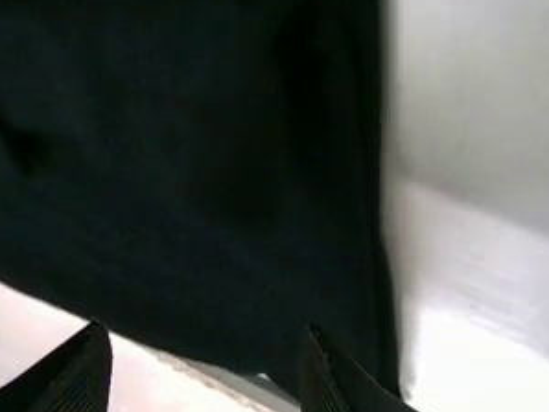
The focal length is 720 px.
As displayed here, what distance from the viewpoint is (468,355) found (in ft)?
0.738

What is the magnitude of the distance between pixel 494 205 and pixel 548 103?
3.3cm

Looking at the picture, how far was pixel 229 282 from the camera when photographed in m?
0.245

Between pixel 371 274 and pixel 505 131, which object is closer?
pixel 505 131

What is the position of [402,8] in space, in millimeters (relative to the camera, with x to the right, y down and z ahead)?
(26, -41, 153)

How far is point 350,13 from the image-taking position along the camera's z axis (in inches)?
6.13

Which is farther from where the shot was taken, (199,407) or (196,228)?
(199,407)

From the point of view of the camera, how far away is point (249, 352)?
0.268 metres

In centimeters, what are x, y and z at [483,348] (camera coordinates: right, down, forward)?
(6.3, 4.3, 21.9)

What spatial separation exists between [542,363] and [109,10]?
0.502 ft

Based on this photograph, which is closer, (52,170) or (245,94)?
(245,94)

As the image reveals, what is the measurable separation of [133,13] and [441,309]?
0.121 metres

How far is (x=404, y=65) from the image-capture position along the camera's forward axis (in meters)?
0.163

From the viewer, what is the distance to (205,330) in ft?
0.901

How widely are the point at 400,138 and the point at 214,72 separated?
0.158 feet

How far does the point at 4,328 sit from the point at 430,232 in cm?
35.2

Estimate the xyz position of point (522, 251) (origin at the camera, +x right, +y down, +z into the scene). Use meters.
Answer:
(0.062, 0.012, 0.183)

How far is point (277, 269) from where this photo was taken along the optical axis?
0.223 m

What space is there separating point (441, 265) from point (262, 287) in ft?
0.198

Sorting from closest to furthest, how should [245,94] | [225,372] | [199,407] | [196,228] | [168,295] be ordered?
1. [245,94]
2. [196,228]
3. [168,295]
4. [225,372]
5. [199,407]

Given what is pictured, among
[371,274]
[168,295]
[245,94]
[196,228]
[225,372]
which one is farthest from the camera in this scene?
[225,372]

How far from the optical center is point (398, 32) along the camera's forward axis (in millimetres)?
158

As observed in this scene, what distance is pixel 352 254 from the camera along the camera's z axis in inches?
7.87
